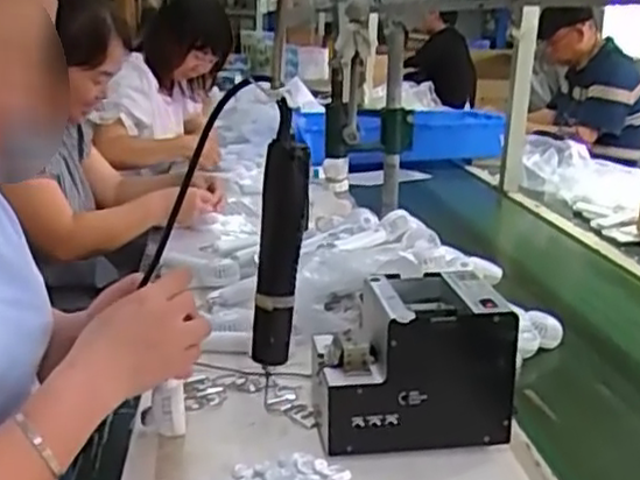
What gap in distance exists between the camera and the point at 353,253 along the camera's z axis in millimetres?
1041

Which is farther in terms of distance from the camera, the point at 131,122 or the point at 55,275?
the point at 131,122

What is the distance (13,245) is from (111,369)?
242 millimetres

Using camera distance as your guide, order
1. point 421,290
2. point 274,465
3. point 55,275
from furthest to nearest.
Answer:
point 55,275
point 421,290
point 274,465

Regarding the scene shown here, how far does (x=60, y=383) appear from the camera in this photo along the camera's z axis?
64.8cm

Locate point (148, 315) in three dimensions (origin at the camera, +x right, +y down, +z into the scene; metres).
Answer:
(-0.144, 0.063, 0.661)

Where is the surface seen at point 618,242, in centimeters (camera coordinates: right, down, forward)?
(58.3, 0.6, 156.4)

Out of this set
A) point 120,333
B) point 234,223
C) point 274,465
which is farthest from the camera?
point 234,223

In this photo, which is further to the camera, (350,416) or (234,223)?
(234,223)

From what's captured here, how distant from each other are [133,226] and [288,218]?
0.78 meters

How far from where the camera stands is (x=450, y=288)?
826 mm

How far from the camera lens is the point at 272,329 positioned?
0.69 meters

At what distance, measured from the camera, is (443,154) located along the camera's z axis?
2.26 m

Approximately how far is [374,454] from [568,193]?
1.24m

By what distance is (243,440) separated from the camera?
30.95 inches

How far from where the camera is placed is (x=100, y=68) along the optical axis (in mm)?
1412

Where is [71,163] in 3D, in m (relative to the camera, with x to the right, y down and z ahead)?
(-0.496, -0.153, 1.576)

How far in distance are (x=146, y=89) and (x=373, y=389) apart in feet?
4.71

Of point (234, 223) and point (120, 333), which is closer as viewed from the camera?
point (120, 333)

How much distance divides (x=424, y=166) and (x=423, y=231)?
41.61 inches

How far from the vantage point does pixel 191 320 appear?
0.70 metres

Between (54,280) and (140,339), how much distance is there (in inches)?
32.07

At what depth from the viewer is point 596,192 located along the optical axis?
197.1cm
